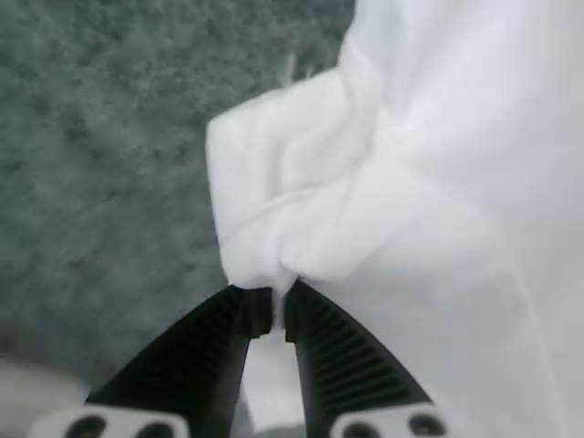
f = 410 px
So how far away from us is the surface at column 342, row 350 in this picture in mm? approx. 98 mm
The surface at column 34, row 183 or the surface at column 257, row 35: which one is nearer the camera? the surface at column 257, row 35
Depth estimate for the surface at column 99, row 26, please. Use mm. approx. 85 mm
